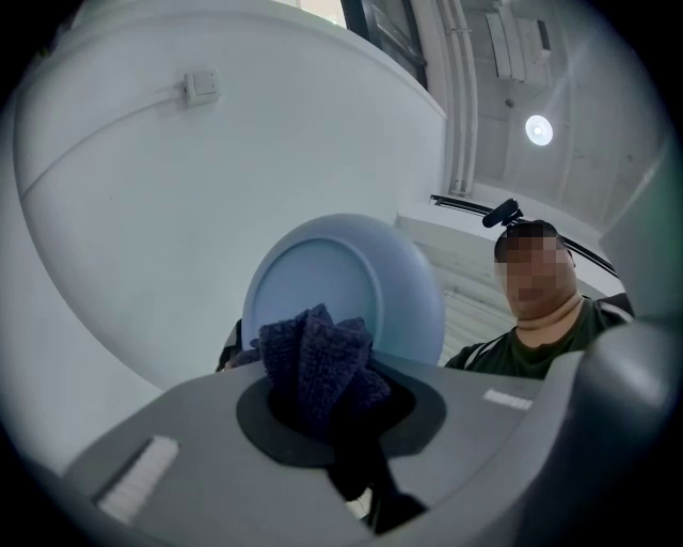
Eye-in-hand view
For pixel x=218, y=178 and pixel x=449, y=178, whose distance to the camera is larger?
1) pixel x=449, y=178
2) pixel x=218, y=178
1) pixel x=449, y=178
Farther one, pixel x=462, y=281 or pixel x=206, y=277?
1) pixel x=206, y=277
2) pixel x=462, y=281
2) pixel x=462, y=281
Could you estimate how far pixel x=463, y=290 is from the camera?
1) 6.65 metres
2) 3.08 metres
3) 0.66 metres
4) 1.42 metres
4) 1.42 metres
